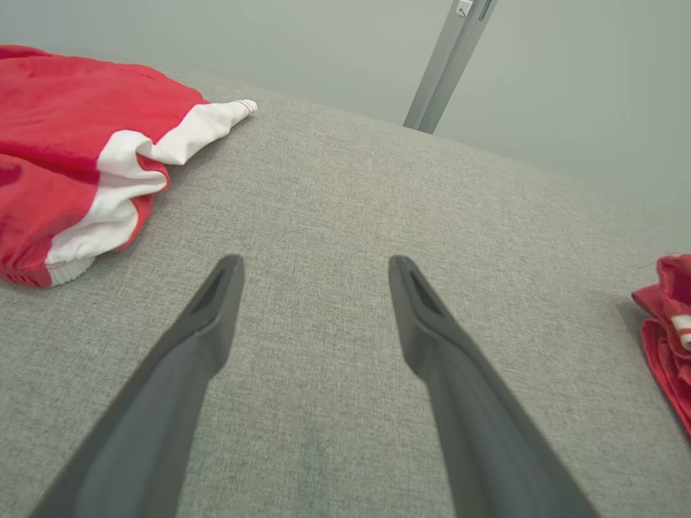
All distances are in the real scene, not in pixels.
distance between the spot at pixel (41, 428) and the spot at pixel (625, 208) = 19.9 inches
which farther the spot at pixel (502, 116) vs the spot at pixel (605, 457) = the spot at pixel (502, 116)
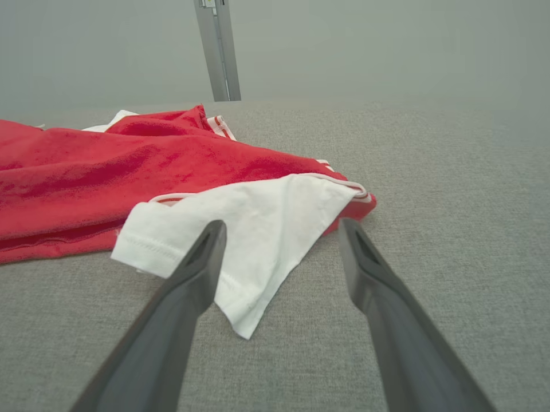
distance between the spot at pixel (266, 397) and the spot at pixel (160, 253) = 3.9 inches
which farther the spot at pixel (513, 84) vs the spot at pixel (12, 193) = the spot at pixel (513, 84)
